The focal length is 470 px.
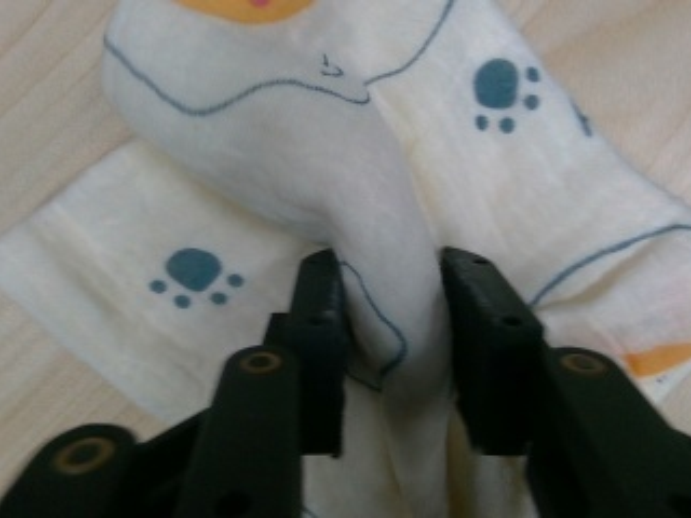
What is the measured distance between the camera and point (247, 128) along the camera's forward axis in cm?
9.0

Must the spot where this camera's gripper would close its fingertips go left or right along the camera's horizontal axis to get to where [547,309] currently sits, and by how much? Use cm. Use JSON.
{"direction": "right", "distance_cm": 2.9}

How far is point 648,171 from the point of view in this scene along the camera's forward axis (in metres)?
0.106

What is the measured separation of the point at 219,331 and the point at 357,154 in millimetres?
46

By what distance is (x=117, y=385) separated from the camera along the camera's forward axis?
9.8 cm

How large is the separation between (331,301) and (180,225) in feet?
0.124

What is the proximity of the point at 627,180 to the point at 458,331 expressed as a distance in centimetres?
4.7

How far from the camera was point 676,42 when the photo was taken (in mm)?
107

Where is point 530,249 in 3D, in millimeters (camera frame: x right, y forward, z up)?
(37, 94, 2)

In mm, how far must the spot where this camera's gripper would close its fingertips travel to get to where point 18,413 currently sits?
98

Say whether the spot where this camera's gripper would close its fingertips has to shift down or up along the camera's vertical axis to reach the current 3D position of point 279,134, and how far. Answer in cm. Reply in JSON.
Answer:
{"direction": "up", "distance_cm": 3.1}

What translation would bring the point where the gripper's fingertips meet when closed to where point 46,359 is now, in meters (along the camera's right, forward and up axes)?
(-0.085, 0.003, -0.017)

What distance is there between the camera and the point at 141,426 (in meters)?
0.098

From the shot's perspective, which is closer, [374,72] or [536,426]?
[536,426]

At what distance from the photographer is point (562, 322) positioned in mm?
92

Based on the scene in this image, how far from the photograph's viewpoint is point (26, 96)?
113 mm

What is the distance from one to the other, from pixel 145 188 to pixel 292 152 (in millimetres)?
31

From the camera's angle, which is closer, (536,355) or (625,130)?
(536,355)

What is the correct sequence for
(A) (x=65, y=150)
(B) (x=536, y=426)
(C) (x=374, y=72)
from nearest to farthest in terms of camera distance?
(B) (x=536, y=426) < (C) (x=374, y=72) < (A) (x=65, y=150)

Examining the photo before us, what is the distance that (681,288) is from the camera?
0.298ft

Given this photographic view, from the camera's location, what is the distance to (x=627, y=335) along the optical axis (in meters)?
0.092

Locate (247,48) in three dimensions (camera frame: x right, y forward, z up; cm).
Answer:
(-1.9, 9.0, 4.0)

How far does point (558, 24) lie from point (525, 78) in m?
0.030

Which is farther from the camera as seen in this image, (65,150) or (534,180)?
(65,150)

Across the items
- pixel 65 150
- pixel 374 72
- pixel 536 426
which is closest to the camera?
pixel 536 426

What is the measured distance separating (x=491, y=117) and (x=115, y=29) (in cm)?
7.5

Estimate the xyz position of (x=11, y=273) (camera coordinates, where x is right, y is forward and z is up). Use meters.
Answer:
(-0.080, 0.113, -0.003)
